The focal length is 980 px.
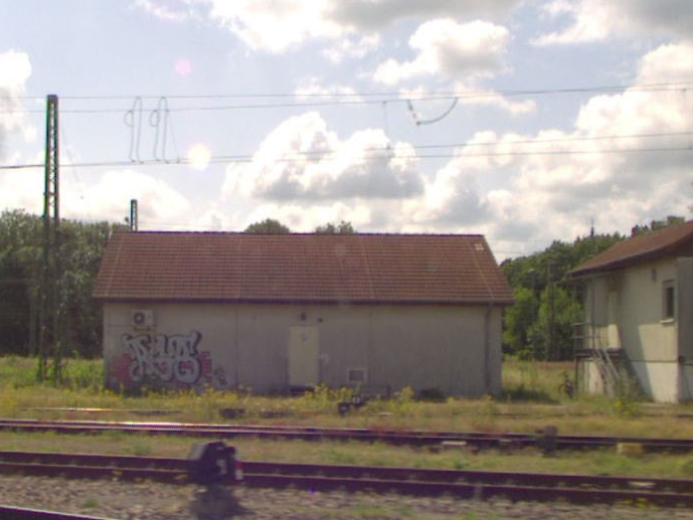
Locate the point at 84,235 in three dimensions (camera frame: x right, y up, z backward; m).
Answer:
(-13.58, 1.25, -49.57)

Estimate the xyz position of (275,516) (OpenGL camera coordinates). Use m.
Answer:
(-0.74, -2.55, -9.90)

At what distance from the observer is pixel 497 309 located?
1492 inches

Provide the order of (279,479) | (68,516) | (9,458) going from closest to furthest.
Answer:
(68,516) → (279,479) → (9,458)

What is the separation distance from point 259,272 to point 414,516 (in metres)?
28.4

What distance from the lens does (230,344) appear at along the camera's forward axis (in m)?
36.8

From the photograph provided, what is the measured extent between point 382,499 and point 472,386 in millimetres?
26072

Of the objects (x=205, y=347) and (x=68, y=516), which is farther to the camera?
(x=205, y=347)

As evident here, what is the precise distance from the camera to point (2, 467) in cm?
1323

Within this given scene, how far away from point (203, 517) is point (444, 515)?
2.79 meters

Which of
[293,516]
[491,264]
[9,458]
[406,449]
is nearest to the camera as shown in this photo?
[293,516]

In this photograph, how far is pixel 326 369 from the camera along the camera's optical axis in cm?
3703

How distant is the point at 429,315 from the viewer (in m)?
37.6

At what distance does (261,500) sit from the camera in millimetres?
11365

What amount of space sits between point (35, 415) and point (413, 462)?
12881 millimetres

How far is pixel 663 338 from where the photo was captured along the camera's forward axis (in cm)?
3407

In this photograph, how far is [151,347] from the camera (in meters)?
36.4

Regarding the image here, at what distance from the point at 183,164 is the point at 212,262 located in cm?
1725

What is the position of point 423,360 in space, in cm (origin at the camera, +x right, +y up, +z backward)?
(286, -369, -3745)

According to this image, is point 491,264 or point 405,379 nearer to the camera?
point 405,379

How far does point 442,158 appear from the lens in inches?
848

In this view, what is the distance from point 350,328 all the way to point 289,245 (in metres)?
5.42
